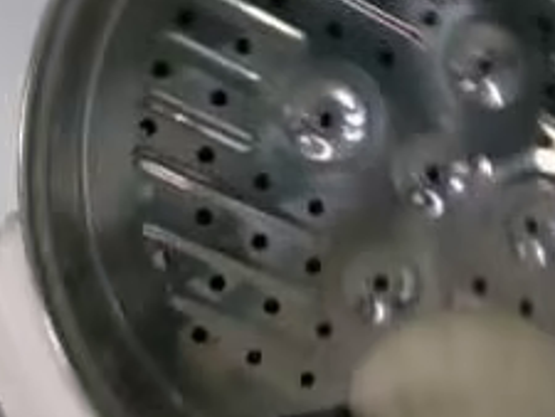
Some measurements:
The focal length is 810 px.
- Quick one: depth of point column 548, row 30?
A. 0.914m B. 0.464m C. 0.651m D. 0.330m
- D. 0.330m
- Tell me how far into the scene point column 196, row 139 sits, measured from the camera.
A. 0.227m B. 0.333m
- B. 0.333m
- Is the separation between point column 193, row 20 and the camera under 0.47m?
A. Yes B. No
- A. Yes
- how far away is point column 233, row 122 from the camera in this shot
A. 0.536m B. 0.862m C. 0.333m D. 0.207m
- C. 0.333m
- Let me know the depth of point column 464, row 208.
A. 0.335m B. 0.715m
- A. 0.335m
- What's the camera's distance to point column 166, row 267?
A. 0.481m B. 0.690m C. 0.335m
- C. 0.335m
